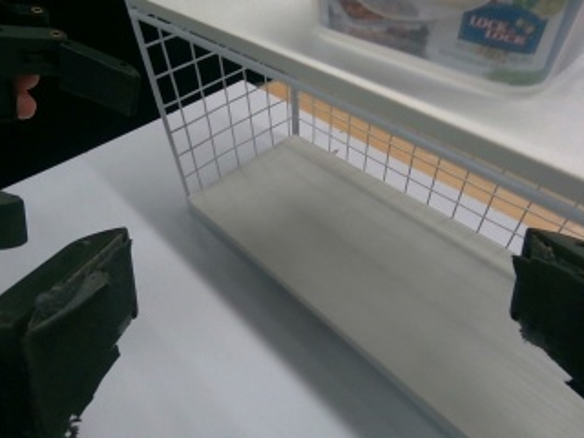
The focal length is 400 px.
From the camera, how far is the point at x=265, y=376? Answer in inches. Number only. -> 11
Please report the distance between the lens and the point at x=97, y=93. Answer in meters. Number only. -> 0.20
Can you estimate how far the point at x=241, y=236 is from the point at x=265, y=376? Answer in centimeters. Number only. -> 13
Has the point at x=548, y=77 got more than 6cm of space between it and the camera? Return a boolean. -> true
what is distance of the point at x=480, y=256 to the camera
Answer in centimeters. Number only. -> 33
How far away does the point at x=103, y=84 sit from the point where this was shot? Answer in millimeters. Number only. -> 195
